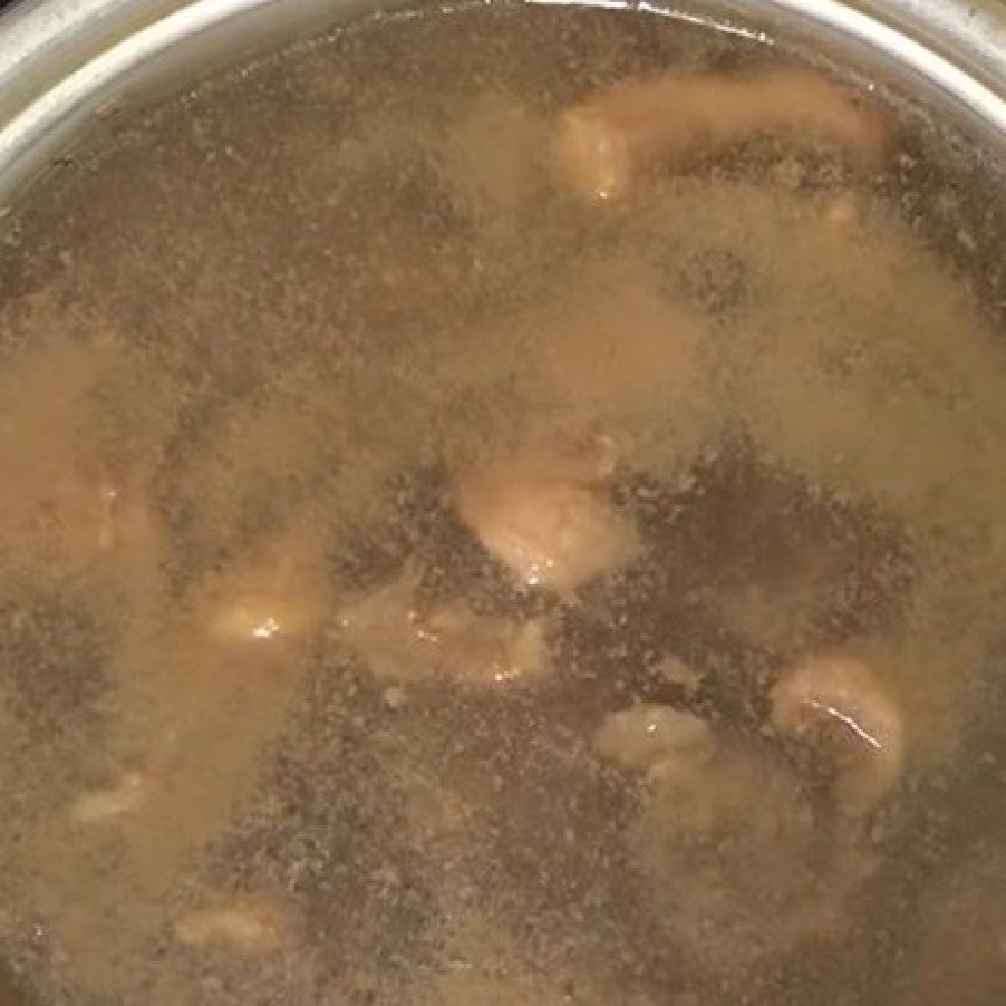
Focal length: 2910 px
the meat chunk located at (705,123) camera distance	47.3 cm
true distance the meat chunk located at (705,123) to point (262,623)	10.9 cm
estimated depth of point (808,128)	47.2 cm
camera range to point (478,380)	47.3 cm
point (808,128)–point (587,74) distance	3.7 cm
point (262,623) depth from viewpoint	47.9 cm
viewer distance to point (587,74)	47.4 cm
